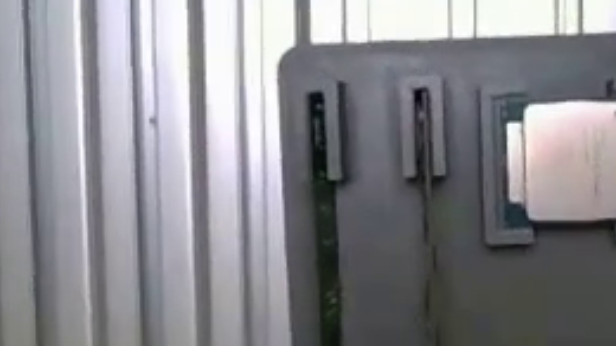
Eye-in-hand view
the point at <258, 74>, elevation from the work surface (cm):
0.0
